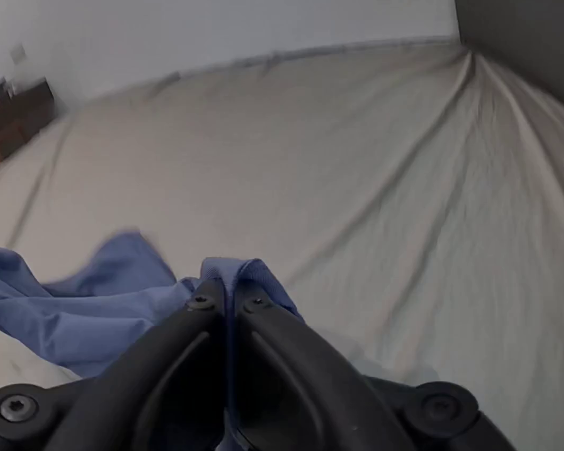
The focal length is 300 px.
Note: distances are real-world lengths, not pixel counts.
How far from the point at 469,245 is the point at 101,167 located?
81.4 centimetres

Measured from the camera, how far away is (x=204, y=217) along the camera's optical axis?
18.82 inches

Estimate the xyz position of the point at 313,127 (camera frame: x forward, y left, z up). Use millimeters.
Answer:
(628, -72, 209)

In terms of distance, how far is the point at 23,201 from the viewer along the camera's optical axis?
24.63 inches

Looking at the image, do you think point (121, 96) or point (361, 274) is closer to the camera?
point (361, 274)

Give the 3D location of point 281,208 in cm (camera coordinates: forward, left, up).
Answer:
(46.2, 0.1, 2.6)

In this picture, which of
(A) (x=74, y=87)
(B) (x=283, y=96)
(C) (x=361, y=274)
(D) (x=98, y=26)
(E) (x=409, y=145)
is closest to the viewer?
(C) (x=361, y=274)

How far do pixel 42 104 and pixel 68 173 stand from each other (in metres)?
1.208

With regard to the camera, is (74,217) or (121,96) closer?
(74,217)

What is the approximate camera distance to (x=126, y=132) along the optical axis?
0.847 metres

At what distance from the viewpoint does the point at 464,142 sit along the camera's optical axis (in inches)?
18.77

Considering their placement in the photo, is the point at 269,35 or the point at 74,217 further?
the point at 269,35

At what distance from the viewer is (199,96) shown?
95.4 cm

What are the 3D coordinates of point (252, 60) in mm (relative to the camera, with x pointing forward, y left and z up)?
(1149, 110, 702)

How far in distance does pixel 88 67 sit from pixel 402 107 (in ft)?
5.191

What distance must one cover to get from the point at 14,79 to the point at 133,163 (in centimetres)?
178.2

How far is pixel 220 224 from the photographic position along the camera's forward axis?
45.9cm

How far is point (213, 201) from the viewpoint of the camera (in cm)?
50.5

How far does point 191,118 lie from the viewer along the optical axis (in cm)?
80.9

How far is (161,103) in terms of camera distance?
3.219 feet

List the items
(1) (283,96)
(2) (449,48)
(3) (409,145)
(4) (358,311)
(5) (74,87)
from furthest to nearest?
(5) (74,87) → (2) (449,48) → (1) (283,96) → (3) (409,145) → (4) (358,311)

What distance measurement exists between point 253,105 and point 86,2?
116.3 centimetres

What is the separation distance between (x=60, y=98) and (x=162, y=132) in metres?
1.308
